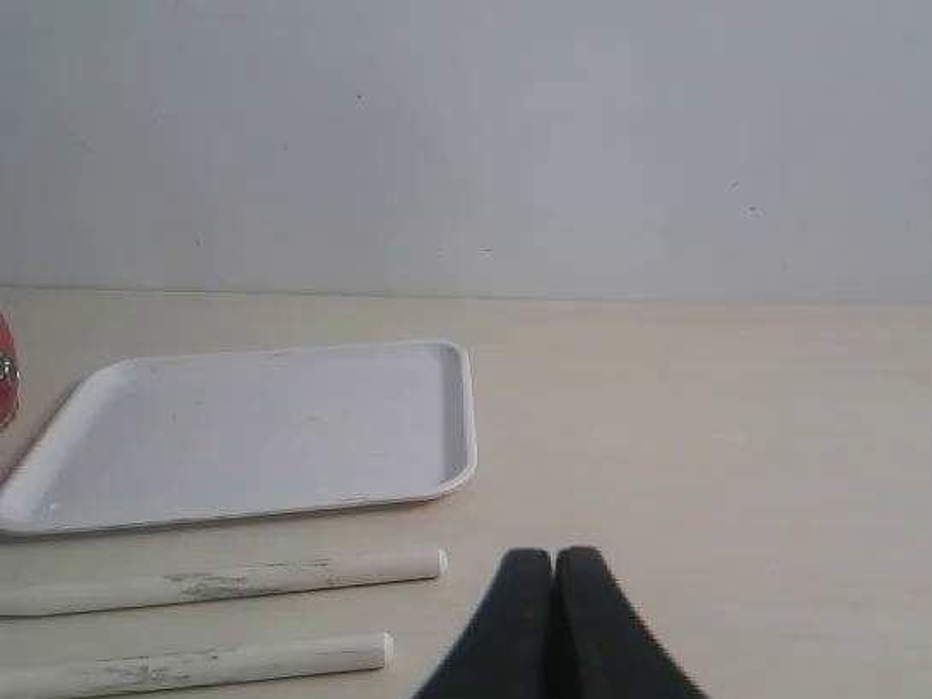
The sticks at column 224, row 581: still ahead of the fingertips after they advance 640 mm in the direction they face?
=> No.
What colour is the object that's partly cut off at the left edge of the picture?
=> Mostly red
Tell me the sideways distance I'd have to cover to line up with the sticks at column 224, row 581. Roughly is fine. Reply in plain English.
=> It's 155 mm to the left.
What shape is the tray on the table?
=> It is a rectangle with rounded corners and a raised rim.
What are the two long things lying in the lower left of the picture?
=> They are two pale, rounded sticks with worn, scuffed surfaces.
